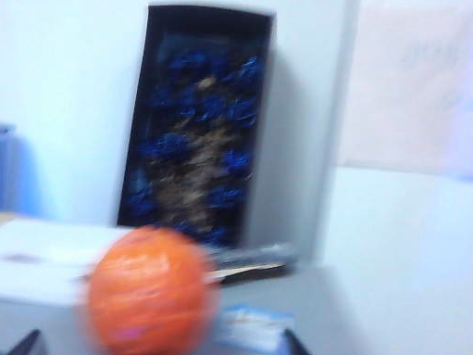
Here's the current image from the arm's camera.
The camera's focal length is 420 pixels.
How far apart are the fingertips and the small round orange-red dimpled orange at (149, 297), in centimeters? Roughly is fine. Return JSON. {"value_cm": 13}
